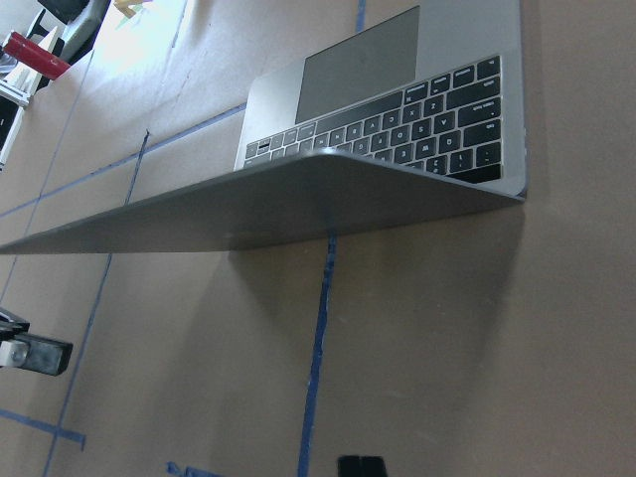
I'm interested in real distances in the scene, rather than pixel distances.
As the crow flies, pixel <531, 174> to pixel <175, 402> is 36.7 cm.
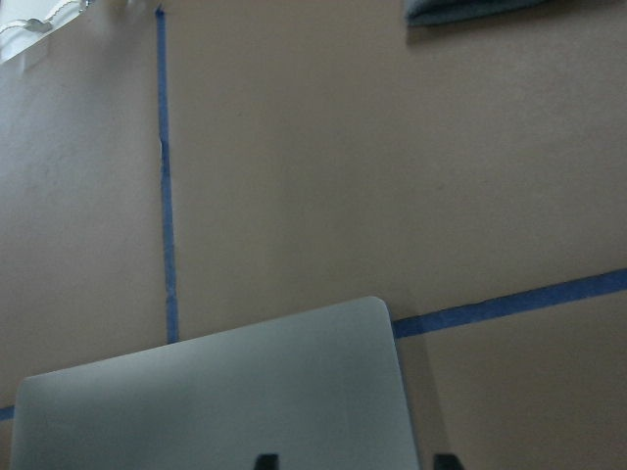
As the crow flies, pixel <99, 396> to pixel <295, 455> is 15.9 cm.
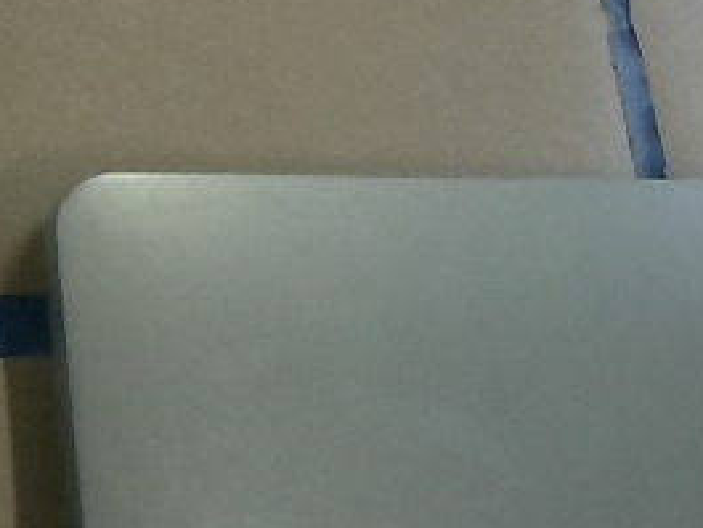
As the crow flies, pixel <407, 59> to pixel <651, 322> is 7.3 cm.
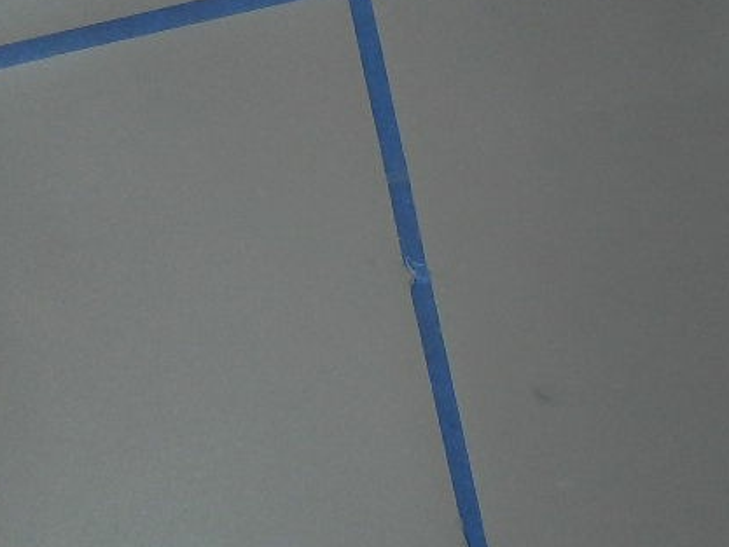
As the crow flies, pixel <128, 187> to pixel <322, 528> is 17.8 cm.
